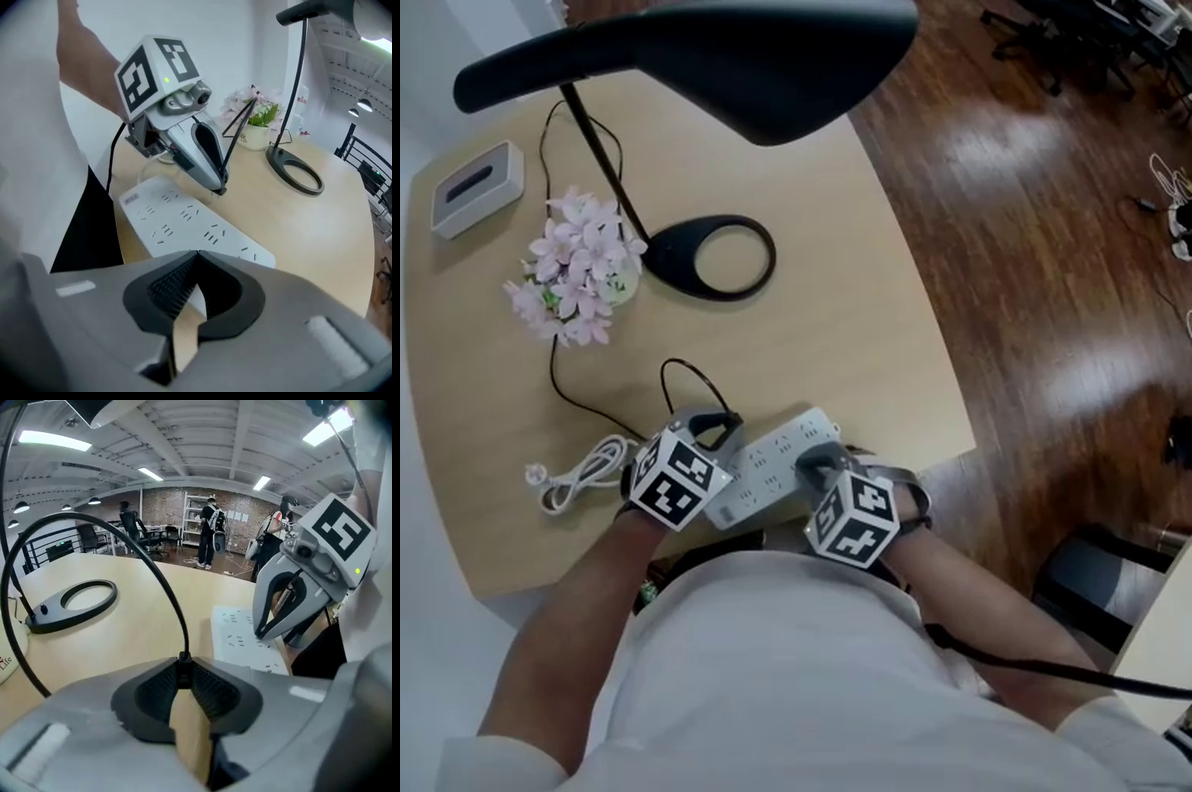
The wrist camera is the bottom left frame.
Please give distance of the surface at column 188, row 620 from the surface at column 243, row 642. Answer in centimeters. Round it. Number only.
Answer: 10
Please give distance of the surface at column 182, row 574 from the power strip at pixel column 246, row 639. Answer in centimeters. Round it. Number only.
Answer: 26
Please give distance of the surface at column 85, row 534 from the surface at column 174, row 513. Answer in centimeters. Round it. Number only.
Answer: 314
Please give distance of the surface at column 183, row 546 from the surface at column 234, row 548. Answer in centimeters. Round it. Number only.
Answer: 196
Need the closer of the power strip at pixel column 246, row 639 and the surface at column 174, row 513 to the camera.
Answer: power strip at pixel column 246, row 639
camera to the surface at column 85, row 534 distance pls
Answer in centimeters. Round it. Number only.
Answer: 164
